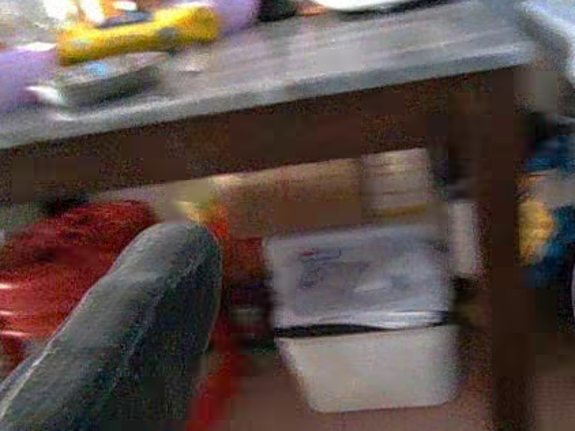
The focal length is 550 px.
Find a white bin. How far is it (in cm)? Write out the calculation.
Location: (405, 367)
Endpoints: (296, 376), (456, 363)
Apparent size = √((456 - 296)² + (376 - 363)²) = 161 px
Physical size ≈ 29.6 cm
Distance from the camera = focal length × physical size / apparent size = 550 × 29.6 / 161 = 101.1 cm
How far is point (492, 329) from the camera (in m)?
0.70
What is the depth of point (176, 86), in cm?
62.1
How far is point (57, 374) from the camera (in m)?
0.06
